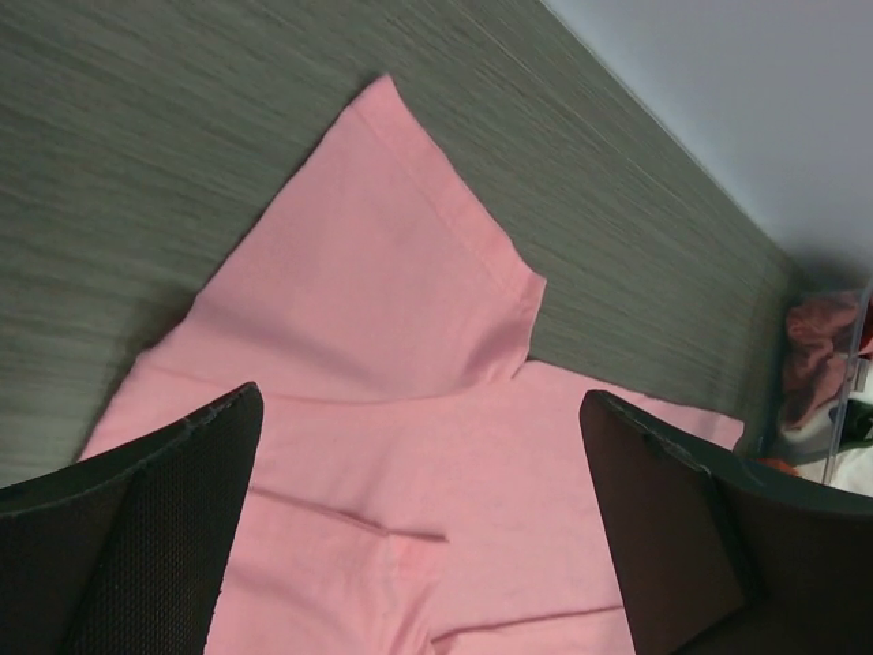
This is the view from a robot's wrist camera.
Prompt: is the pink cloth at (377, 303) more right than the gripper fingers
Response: no

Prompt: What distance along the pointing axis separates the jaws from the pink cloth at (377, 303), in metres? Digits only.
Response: 0.11

